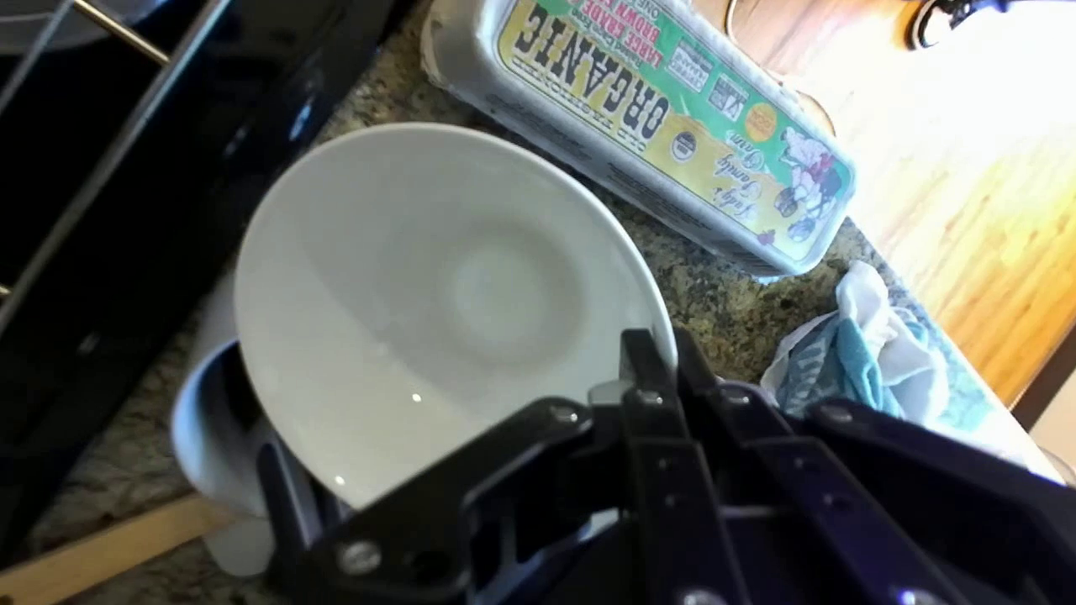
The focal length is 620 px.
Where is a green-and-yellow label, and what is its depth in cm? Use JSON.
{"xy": [607, 53], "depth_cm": 30.2}
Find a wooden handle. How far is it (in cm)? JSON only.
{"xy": [50, 578], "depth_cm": 32.4}
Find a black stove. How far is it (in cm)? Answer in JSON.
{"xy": [118, 244], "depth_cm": 28.5}
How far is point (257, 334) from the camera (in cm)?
18.3
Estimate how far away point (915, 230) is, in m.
1.845
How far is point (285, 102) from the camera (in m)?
0.302
